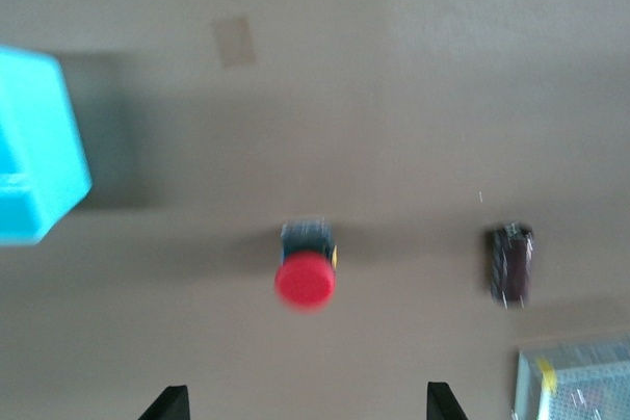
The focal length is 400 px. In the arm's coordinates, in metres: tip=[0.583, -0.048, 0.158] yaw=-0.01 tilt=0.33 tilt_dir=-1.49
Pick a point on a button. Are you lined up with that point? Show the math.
Button: pixel (306, 280)
Where the gripper would land: (313, 278)
Gap right in the image ≈ -0.005 m
Gap up in the image ≈ -0.001 m
Image right, in the arm's axes = (cos(yaw), sin(yaw)) = (cos(-0.01), sin(-0.01)) = (1.000, -0.010)
Image up, in the arm's axes = (-sin(yaw), cos(yaw)) = (0.010, 1.000)
Move = gap right × image right + gap up × image up = -0.005 × (1.000, -0.010) + (-0.001) × (0.010, 1.000) = (-0.005, -0.001) m
Target = tip + move = (0.583, -0.048) + (-0.005, -0.001) = (0.578, -0.049) m
Distance to move = √((-0.005)² + (-0.001)²) = 0.005 m
Lined up (within 0.02 m)? 0.005 < 0.02, so yes
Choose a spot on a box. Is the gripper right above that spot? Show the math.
Box: pixel (36, 143)
Where the gripper would land: (313, 278)
Gap right in the image ≈ -0.160 m
Gap up in the image ≈ 0.084 m
Image right, in the arm's axes = (cos(yaw), sin(yaw)) = (cos(-0.01), sin(-0.01)) = (1.000, -0.010)
Image up, in the arm's axes = (-sin(yaw), cos(yaw)) = (0.010, 1.000)
Move = gap right × image right + gap up × image up = -0.160 × (1.000, -0.010) + 0.084 × (0.010, 1.000) = (-0.159, 0.086) m
Target = tip + move = (0.583, -0.048) + (-0.159, 0.086) = (0.424, 0.038) m
Distance to move = √((-0.159)² + 0.086²) = 0.181 m
Lined up (within 0.02 m)? 0.181 ≥ 0.02, so no
